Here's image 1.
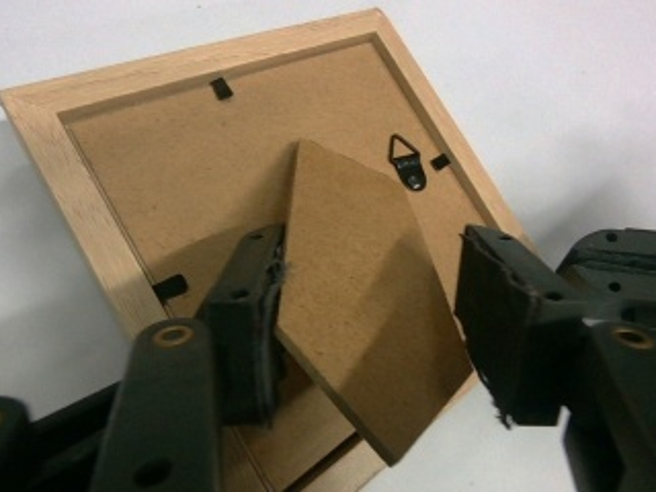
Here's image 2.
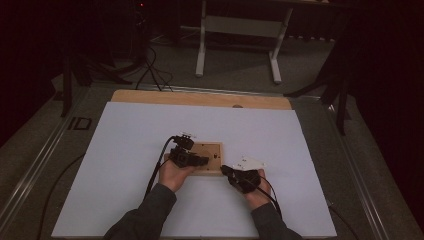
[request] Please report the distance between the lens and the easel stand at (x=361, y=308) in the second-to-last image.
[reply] around 3.2 inches
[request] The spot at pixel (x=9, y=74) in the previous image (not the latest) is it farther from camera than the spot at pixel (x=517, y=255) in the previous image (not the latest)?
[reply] yes
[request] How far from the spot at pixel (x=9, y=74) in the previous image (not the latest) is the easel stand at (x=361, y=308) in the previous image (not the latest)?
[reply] around 5.1 inches
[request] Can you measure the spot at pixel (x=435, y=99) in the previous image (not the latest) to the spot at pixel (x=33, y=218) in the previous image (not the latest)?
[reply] around 5.0 inches
